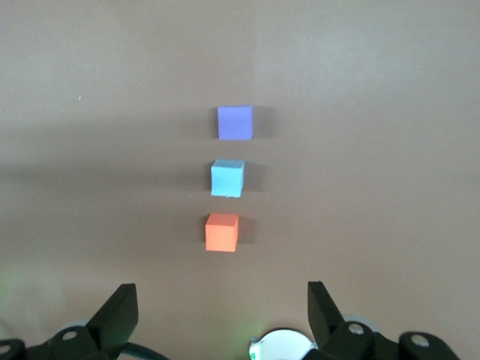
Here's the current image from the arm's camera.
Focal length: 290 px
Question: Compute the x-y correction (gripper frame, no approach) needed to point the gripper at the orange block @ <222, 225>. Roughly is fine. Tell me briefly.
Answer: Shift 1 inch left and 3 inches down.

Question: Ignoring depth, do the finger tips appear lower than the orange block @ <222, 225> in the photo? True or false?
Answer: True.

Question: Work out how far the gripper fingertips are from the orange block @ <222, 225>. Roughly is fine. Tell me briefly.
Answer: My estimate: 18 inches.

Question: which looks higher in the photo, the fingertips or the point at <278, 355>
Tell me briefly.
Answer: In the photo, the fingertips appear higher than the point at <278, 355>.

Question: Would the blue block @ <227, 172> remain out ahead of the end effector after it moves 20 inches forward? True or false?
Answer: false

